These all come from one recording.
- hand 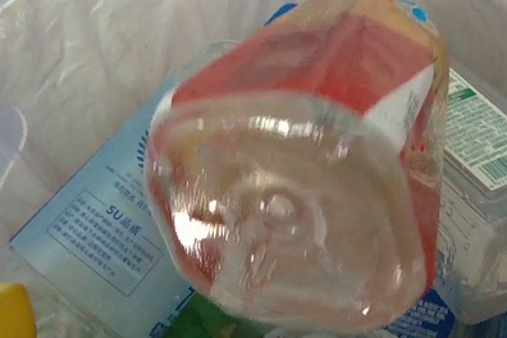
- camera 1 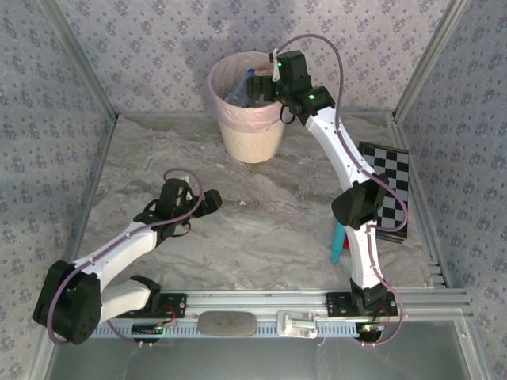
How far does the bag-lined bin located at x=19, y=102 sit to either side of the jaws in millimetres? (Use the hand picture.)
left 116
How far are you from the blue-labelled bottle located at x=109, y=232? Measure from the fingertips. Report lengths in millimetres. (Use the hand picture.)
84
